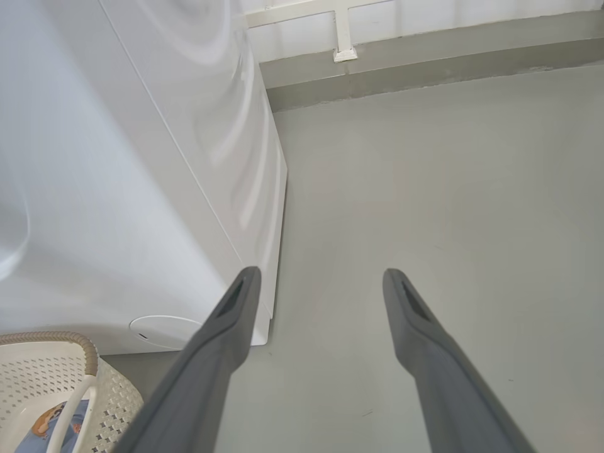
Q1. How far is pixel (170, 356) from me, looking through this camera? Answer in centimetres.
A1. 45.0 cm

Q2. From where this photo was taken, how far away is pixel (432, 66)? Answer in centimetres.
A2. 76.9 cm

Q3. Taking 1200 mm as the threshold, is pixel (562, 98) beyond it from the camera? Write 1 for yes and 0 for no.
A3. 0

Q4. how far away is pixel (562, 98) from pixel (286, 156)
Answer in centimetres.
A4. 64.1 cm

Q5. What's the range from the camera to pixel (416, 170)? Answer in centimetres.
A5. 60.4 cm

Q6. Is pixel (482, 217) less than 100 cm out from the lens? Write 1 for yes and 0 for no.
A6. 1

